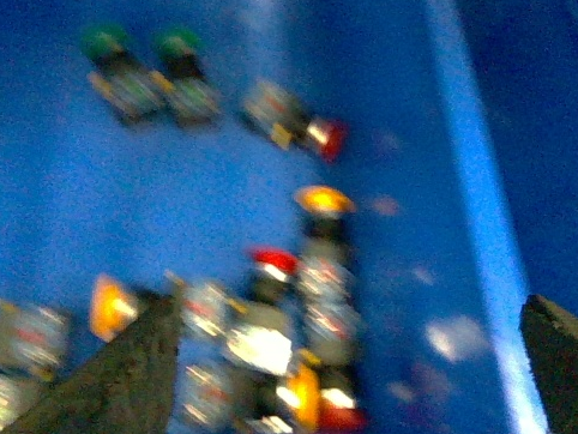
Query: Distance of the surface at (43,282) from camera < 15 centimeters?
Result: No
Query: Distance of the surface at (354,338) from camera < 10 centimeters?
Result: No
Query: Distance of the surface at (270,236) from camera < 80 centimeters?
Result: Yes
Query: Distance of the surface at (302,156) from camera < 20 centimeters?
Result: No
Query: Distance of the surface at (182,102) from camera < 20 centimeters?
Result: No
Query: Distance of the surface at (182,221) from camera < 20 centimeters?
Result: No
